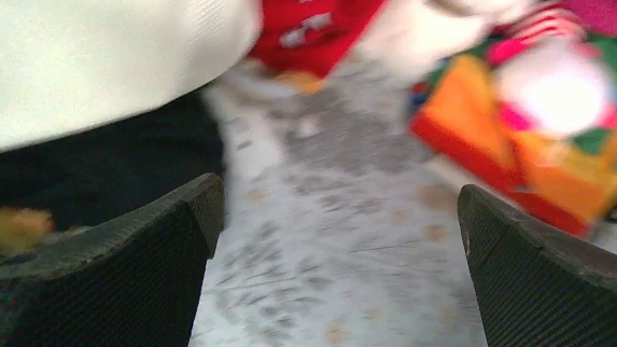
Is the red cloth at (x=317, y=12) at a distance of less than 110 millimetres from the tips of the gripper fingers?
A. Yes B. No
B. No
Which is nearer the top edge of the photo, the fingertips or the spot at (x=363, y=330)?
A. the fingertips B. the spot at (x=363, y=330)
A. the fingertips
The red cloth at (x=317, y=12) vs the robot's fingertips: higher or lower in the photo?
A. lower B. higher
B. higher
